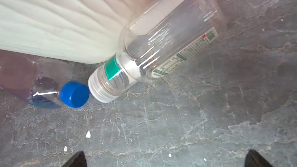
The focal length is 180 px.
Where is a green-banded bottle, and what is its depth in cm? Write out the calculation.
Pixel: (168, 34)
Edges: (134, 21), (171, 71)
Size in pixels = sqrt((171 - 134)**2 + (71 - 21)**2) = 62 px
True size ~ 6.2 cm
Depth = focal length * true size / size in pixels = 180 * 6.2 / 62 = 18.0 cm
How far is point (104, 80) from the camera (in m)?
0.20
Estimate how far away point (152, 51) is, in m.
0.17
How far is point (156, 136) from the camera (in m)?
0.21
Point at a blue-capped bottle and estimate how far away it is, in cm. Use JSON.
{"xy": [40, 81], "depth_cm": 22.7}
